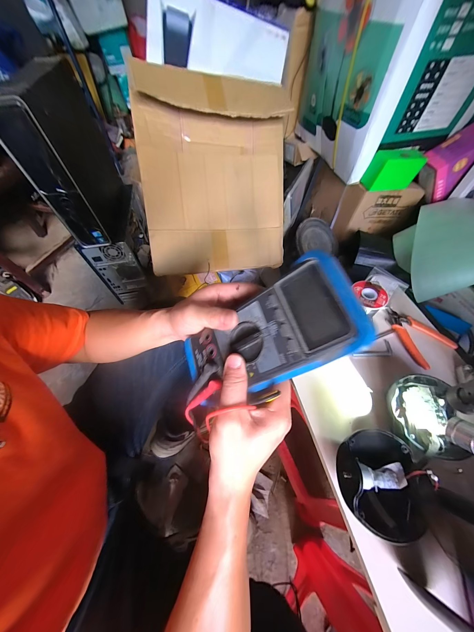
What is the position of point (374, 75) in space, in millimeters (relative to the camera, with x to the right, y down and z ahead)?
(343, -599, 540)

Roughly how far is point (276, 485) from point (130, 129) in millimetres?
2962

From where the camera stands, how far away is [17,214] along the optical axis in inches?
51.64

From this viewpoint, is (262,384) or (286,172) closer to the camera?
(262,384)

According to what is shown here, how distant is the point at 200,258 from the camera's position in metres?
0.649

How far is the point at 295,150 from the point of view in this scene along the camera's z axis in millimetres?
910

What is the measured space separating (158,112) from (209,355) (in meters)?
0.668

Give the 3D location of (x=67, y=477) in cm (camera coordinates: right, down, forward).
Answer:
(-20.0, 19.0, 25.5)

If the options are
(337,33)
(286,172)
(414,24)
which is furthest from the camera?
(286,172)

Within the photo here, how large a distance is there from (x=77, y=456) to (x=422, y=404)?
1.593ft

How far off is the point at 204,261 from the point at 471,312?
0.865 meters

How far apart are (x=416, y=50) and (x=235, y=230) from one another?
0.556 metres

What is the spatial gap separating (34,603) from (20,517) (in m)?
0.063

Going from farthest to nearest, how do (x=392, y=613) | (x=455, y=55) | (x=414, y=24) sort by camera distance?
(x=455, y=55) > (x=414, y=24) > (x=392, y=613)

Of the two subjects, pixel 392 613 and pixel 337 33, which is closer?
pixel 392 613

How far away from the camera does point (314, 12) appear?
2.092ft

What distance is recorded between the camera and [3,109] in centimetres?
46.2

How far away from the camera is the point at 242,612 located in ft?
0.591

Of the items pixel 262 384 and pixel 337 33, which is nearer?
pixel 262 384

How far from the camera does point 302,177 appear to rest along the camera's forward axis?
2.684 ft

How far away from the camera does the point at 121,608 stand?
10.91 inches

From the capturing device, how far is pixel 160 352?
39.5 cm

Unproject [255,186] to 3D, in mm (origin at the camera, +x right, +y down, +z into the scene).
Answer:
(55, -386, 645)
